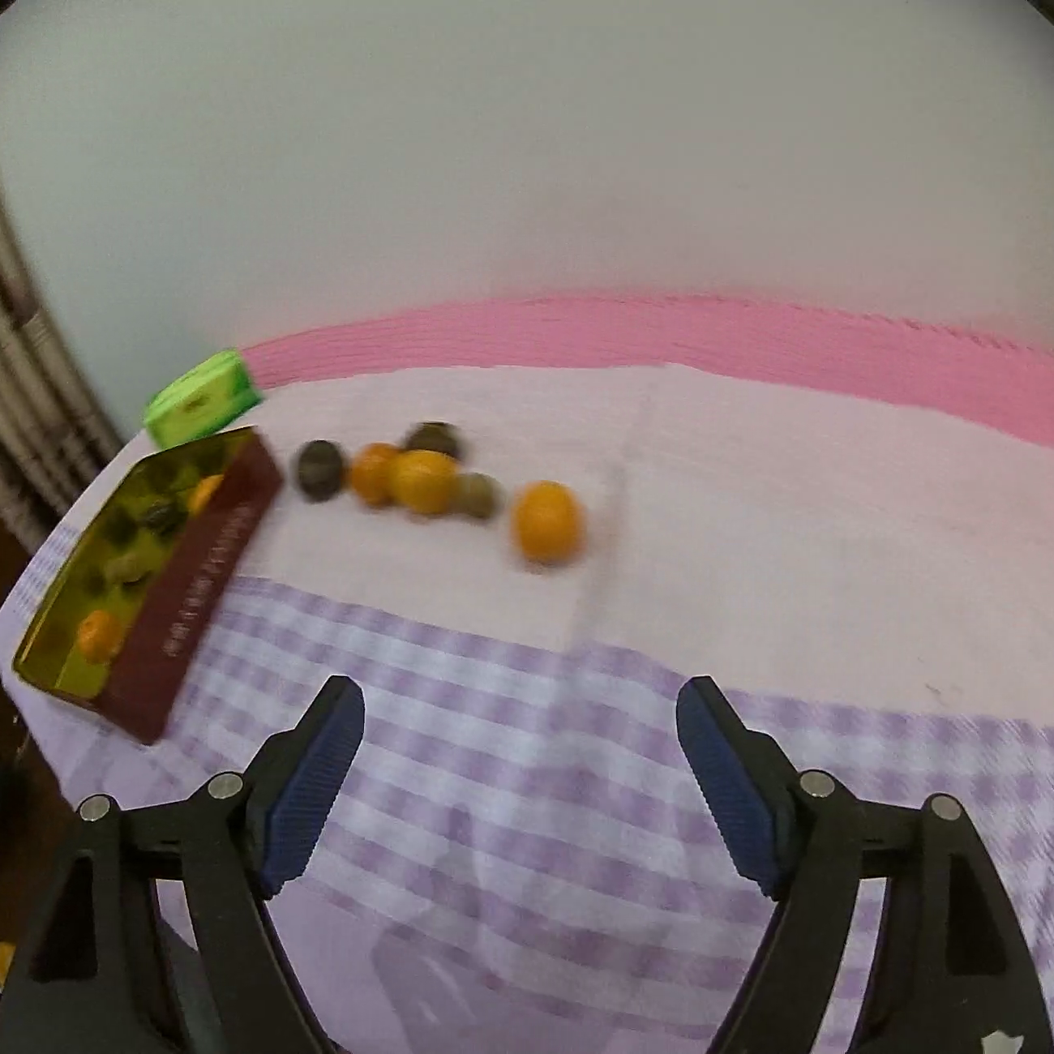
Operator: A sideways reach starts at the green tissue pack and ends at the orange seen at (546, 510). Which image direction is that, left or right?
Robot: right
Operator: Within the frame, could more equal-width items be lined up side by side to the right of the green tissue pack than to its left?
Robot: yes
